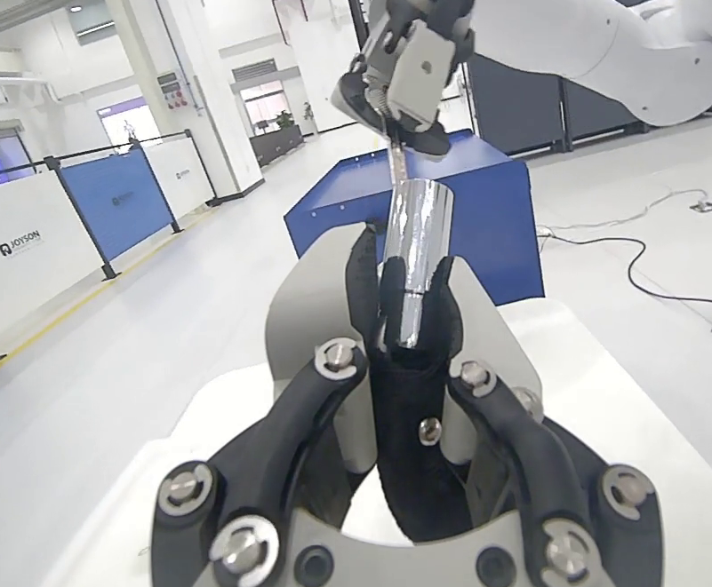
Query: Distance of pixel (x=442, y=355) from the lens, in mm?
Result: About 113 mm
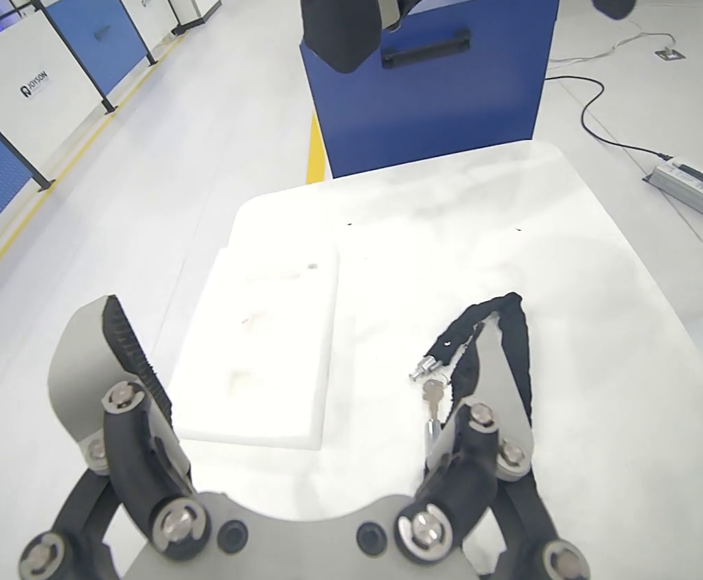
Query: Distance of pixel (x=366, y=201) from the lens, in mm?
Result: About 608 mm
